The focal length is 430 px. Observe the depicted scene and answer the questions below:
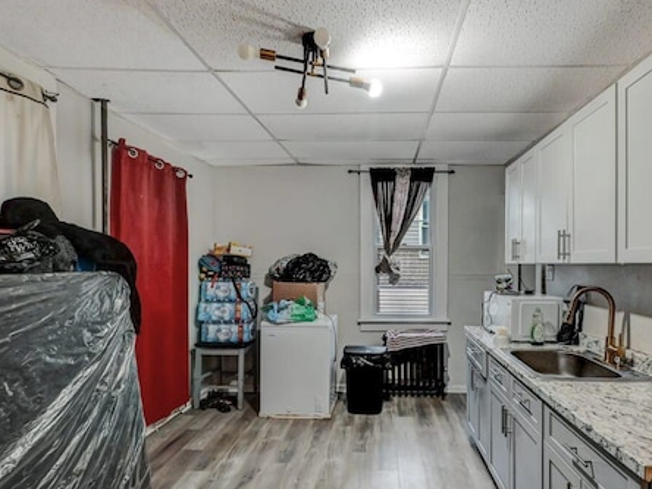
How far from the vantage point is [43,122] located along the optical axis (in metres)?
2.51

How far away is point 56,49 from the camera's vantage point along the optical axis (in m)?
2.31

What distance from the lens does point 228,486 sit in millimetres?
2786

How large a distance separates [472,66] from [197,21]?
53.1 inches

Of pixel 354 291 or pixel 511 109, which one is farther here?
pixel 354 291

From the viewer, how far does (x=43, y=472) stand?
65.6 inches

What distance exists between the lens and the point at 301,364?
389 centimetres

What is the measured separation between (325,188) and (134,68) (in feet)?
8.03

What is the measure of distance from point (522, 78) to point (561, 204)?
0.80 meters

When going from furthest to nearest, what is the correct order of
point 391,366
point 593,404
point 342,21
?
point 391,366 → point 342,21 → point 593,404

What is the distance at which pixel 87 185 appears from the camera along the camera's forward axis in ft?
9.96

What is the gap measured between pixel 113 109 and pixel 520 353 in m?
3.20

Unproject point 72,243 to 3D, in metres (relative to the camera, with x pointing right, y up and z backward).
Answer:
(-1.25, 0.01, -2.34)

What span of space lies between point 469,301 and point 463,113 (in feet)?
7.23

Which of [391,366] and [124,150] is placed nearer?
[124,150]

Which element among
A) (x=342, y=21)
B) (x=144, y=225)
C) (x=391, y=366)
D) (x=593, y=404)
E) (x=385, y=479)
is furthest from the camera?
(x=391, y=366)

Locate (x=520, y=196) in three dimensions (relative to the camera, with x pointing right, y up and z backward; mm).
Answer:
(1580, 390, -3353)

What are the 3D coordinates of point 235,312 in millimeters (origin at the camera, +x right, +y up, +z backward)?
(-840, -652, -4292)

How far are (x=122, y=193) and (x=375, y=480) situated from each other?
2596 mm

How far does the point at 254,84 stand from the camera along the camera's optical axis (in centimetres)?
261

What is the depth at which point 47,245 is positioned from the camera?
197 cm

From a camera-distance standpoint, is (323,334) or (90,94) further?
(323,334)

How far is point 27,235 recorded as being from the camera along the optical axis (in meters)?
1.92
